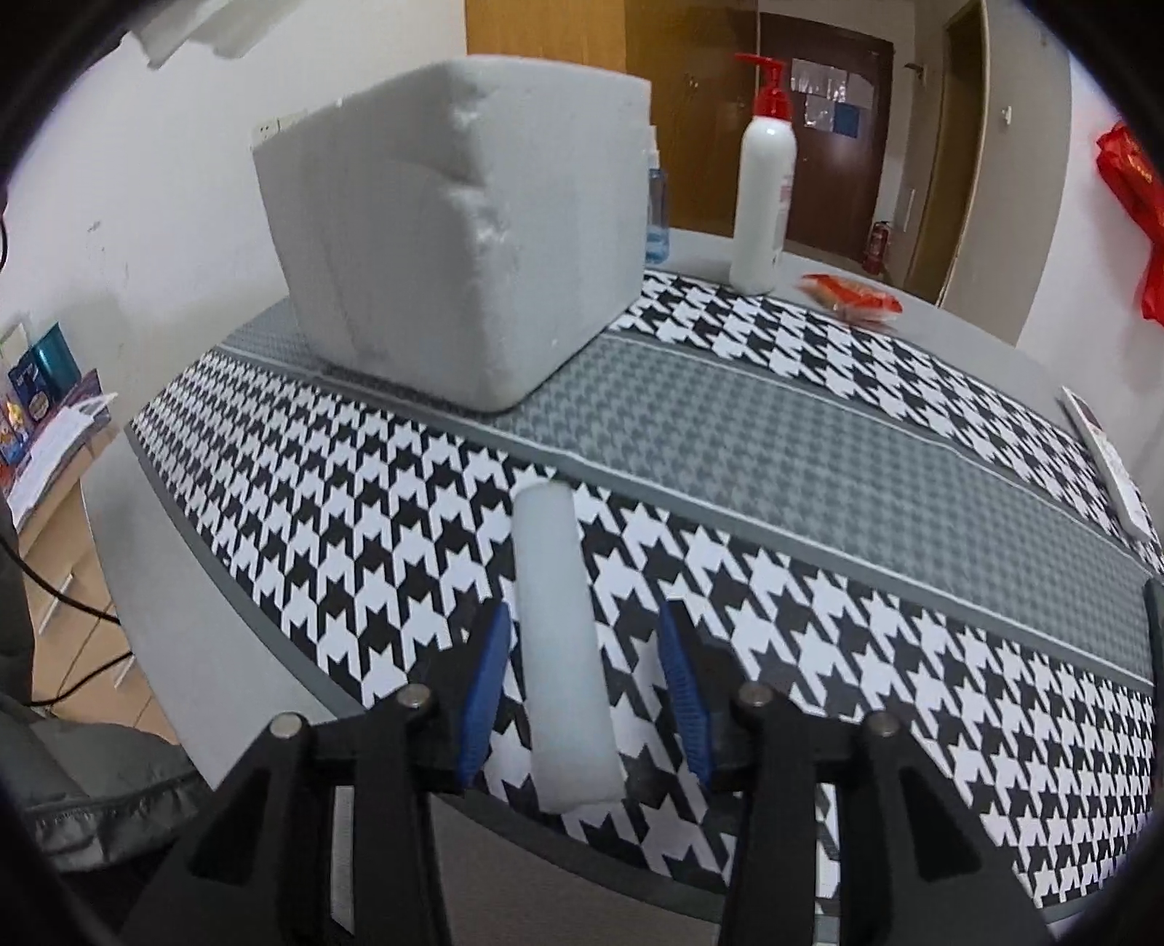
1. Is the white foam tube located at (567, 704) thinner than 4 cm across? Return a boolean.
True
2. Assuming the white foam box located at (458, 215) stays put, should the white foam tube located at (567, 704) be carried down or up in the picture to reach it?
up
